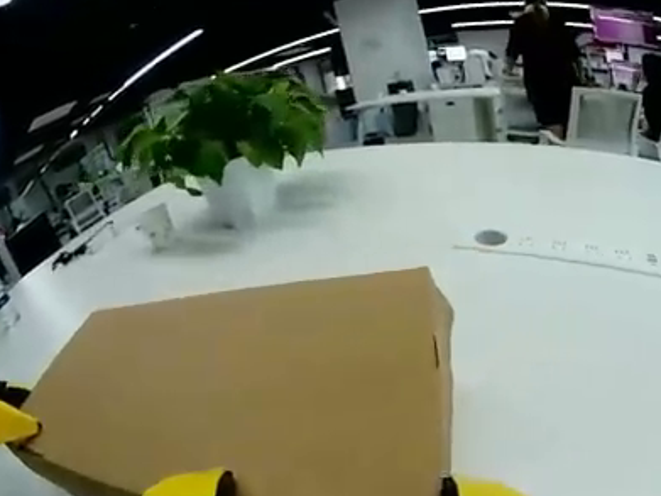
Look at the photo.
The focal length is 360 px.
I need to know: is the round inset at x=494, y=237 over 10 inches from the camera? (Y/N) Y
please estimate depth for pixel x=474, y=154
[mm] 796 millimetres from the camera.
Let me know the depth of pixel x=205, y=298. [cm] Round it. Approximately 22 centimetres.
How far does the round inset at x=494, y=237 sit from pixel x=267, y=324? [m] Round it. It's about 0.34 metres.
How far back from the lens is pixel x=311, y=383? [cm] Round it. Roughly 14 centimetres from the viewpoint.
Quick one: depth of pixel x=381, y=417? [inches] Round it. It's about 4 inches away.
